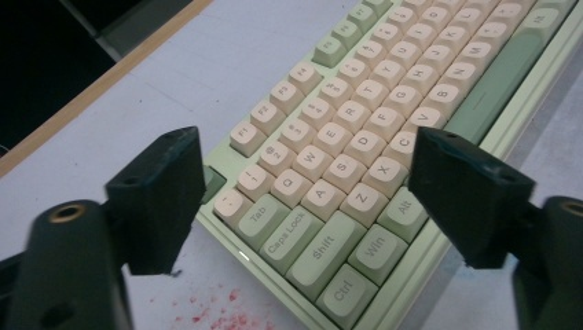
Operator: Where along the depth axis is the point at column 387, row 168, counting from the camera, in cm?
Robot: about 14.8 cm
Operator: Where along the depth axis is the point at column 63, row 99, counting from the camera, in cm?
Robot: about 145.4 cm
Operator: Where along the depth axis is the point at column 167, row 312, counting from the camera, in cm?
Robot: about 17.6 cm
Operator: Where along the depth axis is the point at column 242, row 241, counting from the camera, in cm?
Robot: about 15.7 cm
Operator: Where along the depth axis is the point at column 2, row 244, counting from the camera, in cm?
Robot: about 25.9 cm
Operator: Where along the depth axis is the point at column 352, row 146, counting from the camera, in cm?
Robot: about 16.2 cm
